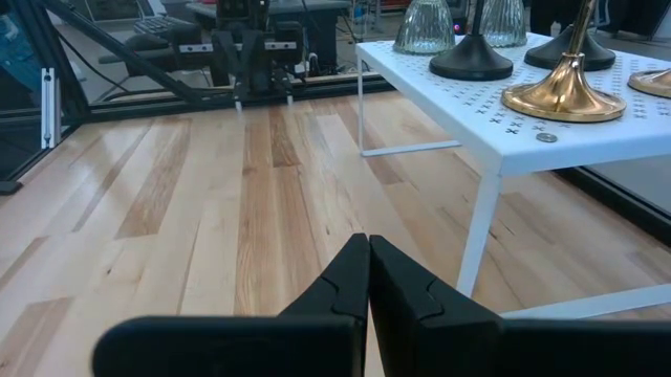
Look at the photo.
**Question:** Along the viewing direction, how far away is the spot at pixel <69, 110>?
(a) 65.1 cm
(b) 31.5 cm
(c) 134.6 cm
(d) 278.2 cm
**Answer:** a

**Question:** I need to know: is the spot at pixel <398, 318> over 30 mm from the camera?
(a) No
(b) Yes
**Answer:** b

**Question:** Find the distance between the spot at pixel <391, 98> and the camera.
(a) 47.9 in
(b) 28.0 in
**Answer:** b

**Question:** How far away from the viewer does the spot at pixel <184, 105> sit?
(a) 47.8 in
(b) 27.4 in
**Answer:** b

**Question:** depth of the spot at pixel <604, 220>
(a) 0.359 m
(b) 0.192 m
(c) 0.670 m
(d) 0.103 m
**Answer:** a

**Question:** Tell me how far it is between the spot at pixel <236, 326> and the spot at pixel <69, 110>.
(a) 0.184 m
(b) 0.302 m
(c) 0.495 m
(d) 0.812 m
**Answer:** d

